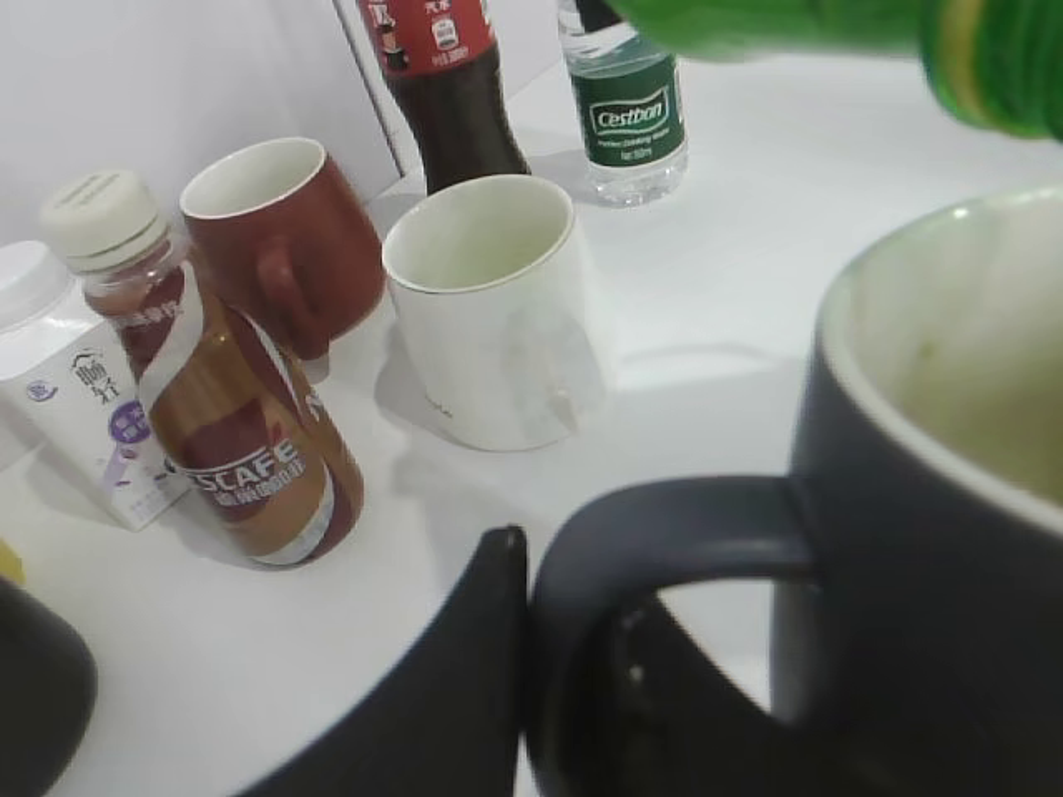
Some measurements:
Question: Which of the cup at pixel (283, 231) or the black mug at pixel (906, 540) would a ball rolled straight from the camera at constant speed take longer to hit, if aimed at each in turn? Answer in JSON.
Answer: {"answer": "the cup"}

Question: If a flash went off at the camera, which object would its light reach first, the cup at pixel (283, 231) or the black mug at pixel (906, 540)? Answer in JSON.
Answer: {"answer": "the black mug"}

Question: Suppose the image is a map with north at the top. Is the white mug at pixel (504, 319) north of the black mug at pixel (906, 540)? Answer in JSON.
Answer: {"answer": "yes"}

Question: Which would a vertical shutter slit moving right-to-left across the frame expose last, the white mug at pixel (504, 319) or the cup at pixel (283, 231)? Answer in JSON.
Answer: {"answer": "the cup"}

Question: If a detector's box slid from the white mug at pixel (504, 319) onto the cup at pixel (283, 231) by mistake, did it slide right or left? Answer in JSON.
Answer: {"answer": "left"}

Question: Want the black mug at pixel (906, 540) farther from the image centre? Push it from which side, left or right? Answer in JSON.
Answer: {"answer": "left"}

